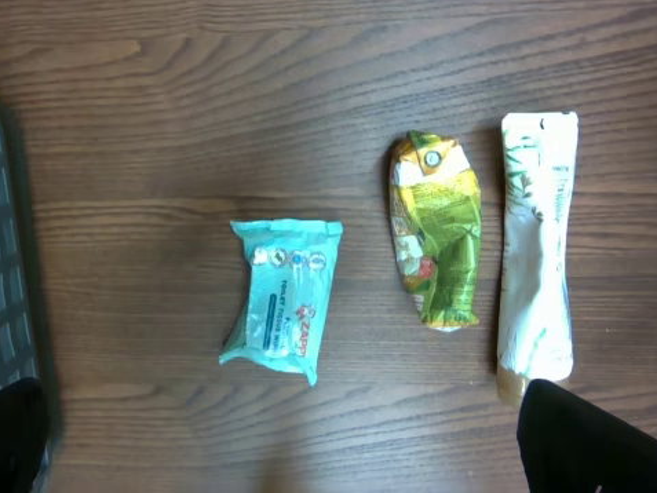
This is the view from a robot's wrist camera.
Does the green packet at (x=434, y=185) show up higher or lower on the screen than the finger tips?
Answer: higher
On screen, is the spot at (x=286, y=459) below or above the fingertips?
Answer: below
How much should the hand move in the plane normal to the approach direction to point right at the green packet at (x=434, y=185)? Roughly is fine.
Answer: right by 0.10 metres, down by 0.02 metres
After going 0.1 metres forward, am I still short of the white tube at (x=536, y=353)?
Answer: yes
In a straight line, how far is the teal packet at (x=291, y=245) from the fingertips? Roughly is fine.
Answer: ~0.25 metres
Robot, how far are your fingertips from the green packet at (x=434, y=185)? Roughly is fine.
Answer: ~0.24 metres
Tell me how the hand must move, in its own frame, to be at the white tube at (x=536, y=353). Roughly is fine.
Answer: right by 0.18 metres, down by 0.13 metres, forward by 0.18 metres
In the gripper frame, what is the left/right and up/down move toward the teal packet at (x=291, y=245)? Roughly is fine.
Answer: right by 0.01 metres, down by 0.08 metres
